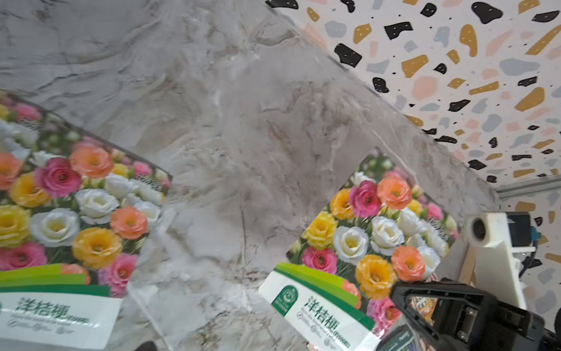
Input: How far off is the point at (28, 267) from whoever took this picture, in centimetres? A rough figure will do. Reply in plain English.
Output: From where the picture was taken, the point at (28, 267) is about 24 cm away.
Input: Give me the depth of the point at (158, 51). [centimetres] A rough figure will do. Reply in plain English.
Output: The depth of the point at (158, 51) is 35 cm.
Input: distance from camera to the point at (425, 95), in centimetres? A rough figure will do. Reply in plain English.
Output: The camera is separated from the point at (425, 95) by 57 cm.
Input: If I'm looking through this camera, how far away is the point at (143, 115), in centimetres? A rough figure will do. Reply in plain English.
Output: The point at (143, 115) has a depth from the camera of 33 cm.
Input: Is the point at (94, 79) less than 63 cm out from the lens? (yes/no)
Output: yes
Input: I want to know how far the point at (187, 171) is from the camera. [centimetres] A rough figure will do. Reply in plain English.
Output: Along the camera's viewing axis, the point at (187, 171) is 33 cm out.
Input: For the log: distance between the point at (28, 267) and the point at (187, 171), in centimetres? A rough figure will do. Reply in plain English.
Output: The point at (28, 267) and the point at (187, 171) sit about 16 cm from each other.
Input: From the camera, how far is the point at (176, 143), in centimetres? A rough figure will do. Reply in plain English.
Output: Measured from the camera, the point at (176, 143) is 34 cm away.
